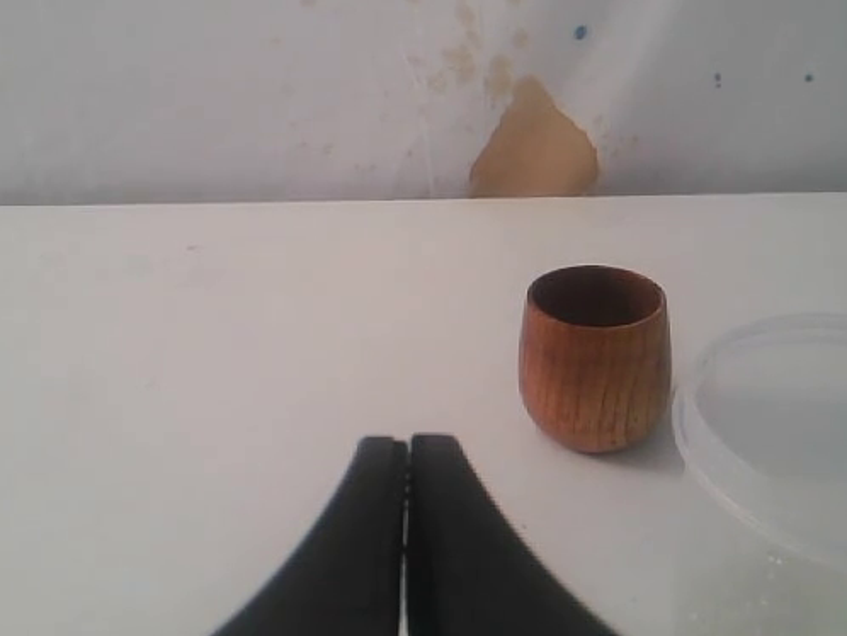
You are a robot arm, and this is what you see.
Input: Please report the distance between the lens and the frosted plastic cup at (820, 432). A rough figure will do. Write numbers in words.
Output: forty-two centimetres
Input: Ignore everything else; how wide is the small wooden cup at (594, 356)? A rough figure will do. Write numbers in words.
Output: seven centimetres
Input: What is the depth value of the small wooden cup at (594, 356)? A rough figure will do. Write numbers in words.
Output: thirty-eight centimetres
